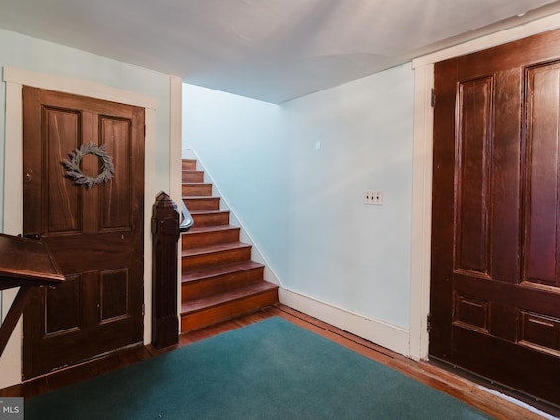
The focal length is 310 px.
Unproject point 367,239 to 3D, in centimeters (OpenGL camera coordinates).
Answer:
(75, -25, -269)

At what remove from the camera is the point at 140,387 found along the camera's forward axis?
1.95 metres

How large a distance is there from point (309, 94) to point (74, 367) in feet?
9.98

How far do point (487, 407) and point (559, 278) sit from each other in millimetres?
853

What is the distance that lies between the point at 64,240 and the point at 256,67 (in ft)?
6.20

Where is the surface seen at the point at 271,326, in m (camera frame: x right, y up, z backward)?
(-0.08, -1.08, -2.87)

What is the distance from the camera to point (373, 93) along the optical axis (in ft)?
8.56

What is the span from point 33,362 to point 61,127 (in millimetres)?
1586

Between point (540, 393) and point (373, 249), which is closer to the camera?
point (540, 393)

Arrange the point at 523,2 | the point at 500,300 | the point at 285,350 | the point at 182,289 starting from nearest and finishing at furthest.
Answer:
1. the point at 523,2
2. the point at 500,300
3. the point at 285,350
4. the point at 182,289

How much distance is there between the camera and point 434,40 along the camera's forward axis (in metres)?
2.04

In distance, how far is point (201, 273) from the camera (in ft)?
10.6

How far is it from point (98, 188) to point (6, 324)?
4.87ft

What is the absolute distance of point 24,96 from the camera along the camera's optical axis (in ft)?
6.34

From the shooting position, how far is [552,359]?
1.83m

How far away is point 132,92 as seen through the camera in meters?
2.37

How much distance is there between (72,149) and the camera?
210 centimetres

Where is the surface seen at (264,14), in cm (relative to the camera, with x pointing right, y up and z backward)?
(-9, 108, -170)

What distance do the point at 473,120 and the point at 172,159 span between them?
226 cm

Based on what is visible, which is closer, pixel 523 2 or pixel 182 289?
pixel 523 2

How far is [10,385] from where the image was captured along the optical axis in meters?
1.93

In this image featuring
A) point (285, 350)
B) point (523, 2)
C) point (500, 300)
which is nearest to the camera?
point (523, 2)
